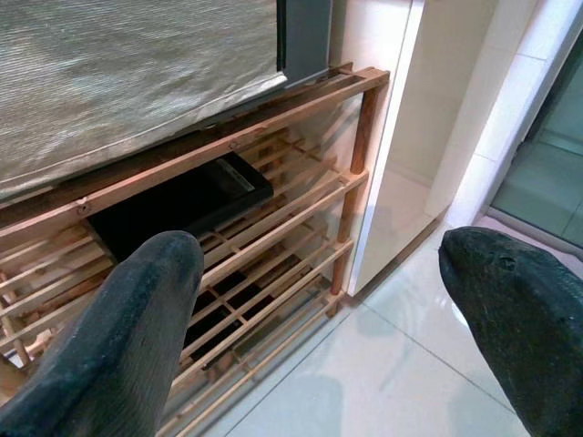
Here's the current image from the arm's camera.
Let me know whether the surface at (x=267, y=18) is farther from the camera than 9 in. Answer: yes
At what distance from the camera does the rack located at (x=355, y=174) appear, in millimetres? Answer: ~667 mm
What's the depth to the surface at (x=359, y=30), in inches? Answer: ~22 in
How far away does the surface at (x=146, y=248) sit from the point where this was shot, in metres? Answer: ~0.08 m
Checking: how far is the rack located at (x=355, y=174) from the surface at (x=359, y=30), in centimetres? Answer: ~24 cm
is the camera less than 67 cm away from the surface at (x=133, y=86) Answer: yes
